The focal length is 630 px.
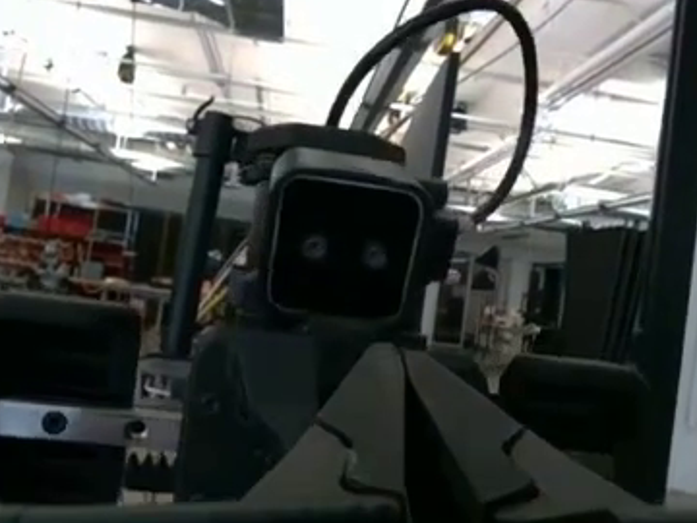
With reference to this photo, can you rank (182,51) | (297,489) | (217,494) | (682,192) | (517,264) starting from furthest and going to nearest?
(517,264), (182,51), (682,192), (217,494), (297,489)

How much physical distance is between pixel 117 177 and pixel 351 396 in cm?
537.5

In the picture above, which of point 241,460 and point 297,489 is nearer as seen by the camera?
point 297,489

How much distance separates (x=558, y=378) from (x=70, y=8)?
501.0 cm

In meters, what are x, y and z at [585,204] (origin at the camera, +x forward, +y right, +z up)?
(5.027, 1.905, 0.457)

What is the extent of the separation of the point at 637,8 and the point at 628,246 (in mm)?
1392

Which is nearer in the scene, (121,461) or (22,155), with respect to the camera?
(121,461)

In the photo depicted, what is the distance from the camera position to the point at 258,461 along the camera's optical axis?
14.8cm

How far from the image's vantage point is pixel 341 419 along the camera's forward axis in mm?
77

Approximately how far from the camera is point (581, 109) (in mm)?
4609

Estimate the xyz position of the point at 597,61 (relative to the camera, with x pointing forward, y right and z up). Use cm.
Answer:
(403.2, 160.5, 129.2)

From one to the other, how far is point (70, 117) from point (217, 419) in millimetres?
5471

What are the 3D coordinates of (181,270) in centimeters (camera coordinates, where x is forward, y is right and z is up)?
(98.5, -26.3, -1.4)

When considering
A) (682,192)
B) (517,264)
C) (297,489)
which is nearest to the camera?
(297,489)

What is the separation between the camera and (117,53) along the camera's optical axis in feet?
16.14

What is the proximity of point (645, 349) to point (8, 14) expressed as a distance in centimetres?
513.5

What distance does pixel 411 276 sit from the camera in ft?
0.63

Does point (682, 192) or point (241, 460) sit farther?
point (682, 192)

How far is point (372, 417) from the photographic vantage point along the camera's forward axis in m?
0.08

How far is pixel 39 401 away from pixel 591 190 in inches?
205.41

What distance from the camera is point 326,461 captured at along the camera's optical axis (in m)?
0.07

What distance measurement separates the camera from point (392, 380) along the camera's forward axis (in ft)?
0.30

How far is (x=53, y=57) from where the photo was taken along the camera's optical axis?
495.4cm
